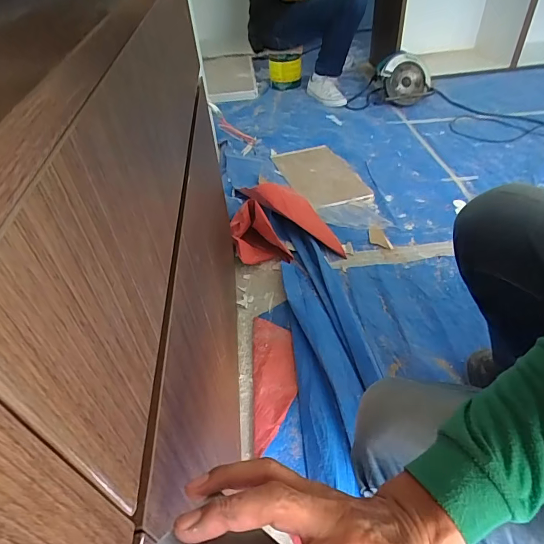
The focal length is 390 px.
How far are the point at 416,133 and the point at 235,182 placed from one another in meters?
0.78

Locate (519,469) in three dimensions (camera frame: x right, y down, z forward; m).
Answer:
(0.179, 0.143, 0.286)

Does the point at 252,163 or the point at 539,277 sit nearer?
the point at 539,277

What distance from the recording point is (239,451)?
2.154 feet

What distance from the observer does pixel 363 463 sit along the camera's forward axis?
46.0 cm

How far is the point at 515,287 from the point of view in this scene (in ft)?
1.54

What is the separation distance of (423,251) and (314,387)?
509 millimetres

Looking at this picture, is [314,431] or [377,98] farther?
[377,98]

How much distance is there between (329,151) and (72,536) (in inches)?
56.71

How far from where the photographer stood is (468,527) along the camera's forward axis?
0.28m

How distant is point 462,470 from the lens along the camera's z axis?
0.940 feet

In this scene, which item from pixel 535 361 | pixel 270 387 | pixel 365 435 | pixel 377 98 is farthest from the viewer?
pixel 377 98

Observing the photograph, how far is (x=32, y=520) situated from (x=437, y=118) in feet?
5.86

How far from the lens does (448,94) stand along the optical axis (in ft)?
5.79

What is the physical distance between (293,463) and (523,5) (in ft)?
7.49

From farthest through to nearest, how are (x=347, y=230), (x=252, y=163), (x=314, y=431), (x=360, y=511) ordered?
(x=252, y=163) → (x=347, y=230) → (x=314, y=431) → (x=360, y=511)

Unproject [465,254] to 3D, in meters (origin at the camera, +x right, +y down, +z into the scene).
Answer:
(0.240, -0.021, 0.492)

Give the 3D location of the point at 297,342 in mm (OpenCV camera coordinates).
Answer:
(55, 152, 848)

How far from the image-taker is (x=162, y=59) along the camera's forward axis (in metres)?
0.77

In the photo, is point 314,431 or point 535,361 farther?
point 314,431

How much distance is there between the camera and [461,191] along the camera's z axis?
124.7cm

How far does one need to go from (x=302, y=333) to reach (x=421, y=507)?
578mm

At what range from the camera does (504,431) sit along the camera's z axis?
0.30m
